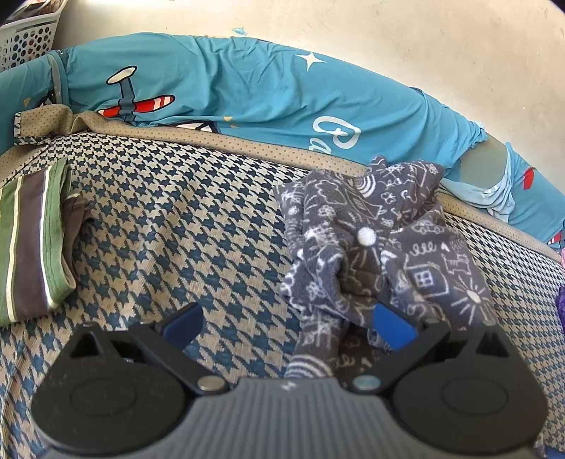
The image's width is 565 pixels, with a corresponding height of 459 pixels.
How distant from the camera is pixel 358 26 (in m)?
0.343

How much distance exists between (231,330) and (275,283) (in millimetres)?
61

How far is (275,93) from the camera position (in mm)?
357

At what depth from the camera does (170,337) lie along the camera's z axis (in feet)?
0.309

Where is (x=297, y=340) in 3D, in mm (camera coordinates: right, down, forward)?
(7, 79, 201)

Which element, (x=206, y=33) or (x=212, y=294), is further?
(x=206, y=33)

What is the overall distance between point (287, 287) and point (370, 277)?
66 mm

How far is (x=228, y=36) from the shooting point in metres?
0.370

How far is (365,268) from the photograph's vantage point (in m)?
0.201

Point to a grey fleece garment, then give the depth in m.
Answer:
(370,247), 0.210 m

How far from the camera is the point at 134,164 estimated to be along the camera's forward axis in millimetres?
298

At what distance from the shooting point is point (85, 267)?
187mm

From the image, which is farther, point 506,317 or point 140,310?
point 506,317

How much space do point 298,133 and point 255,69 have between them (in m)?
0.127

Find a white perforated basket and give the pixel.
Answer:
(24, 35)

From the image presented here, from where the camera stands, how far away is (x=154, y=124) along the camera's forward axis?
35.9 cm

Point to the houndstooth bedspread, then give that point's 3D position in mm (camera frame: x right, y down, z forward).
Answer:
(169, 219), at (-121, -24, 247)

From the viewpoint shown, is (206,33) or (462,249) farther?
(206,33)

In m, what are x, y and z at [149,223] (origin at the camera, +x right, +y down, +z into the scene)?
(-0.139, -0.019, 0.237)

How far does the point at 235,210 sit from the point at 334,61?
296 mm
